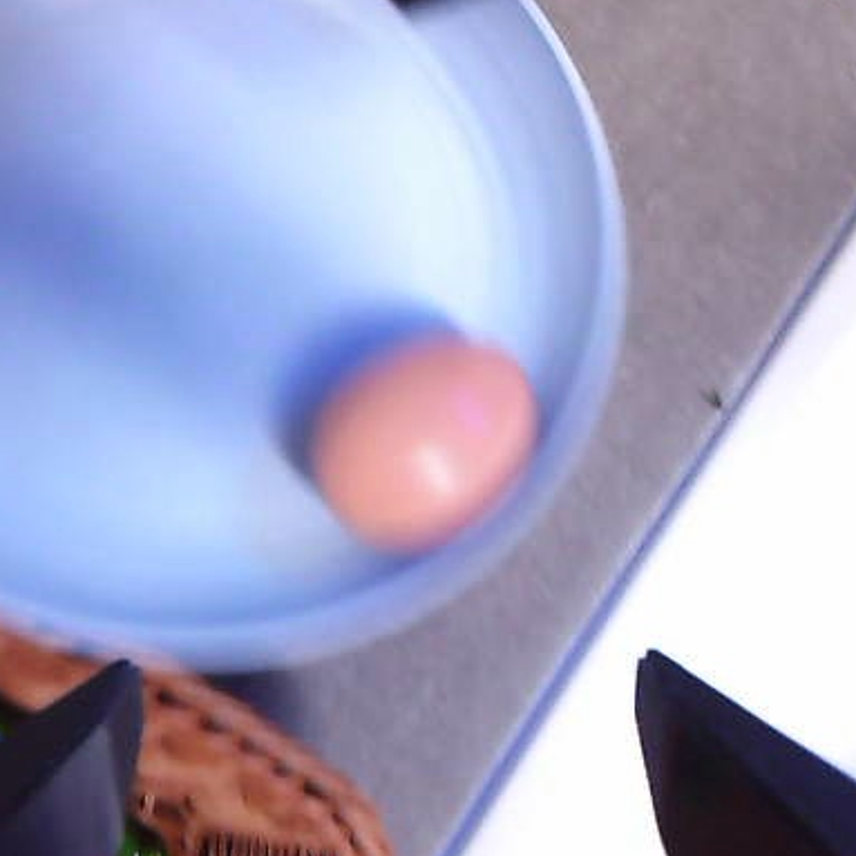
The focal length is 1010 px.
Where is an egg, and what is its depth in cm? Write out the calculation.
Pixel: (423, 441)
Edge pixels: (329, 509), (522, 368)
Size in pixels = √((522 - 329)² + (509 - 368)²) = 239 px
Physical size ≈ 5.6 cm
Depth = focal length × physical size / size in pixels = 1010 × 5.6 / 239 = 23.7 cm
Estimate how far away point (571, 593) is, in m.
0.33
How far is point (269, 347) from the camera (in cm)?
24.2
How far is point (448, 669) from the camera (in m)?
0.32
